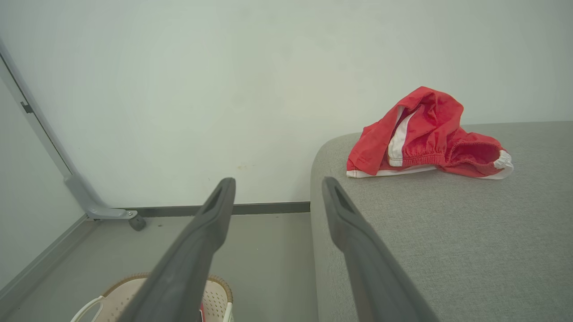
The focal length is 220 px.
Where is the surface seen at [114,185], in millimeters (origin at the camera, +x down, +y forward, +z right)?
(30, 814, -660)

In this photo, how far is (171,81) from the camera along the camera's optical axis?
1.978 feet

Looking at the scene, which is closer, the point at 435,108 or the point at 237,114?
the point at 435,108

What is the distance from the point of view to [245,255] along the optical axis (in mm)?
698

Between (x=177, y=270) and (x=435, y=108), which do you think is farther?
(x=435, y=108)

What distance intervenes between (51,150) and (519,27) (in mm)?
1406

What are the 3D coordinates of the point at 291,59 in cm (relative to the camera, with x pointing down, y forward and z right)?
(-30.3, 55.7, 0.9)

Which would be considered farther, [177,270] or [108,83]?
[108,83]

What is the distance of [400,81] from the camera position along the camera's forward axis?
56.6cm

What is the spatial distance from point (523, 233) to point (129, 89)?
0.894 metres

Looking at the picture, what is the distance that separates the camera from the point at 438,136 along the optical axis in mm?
321

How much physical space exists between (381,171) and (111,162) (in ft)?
2.879

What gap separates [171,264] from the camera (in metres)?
0.067

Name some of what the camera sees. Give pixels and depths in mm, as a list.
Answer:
- red shorts [425,133]: 331 mm

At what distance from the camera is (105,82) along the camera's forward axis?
61.3cm

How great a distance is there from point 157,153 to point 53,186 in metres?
0.387

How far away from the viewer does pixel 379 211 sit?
327 millimetres

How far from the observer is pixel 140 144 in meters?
0.717
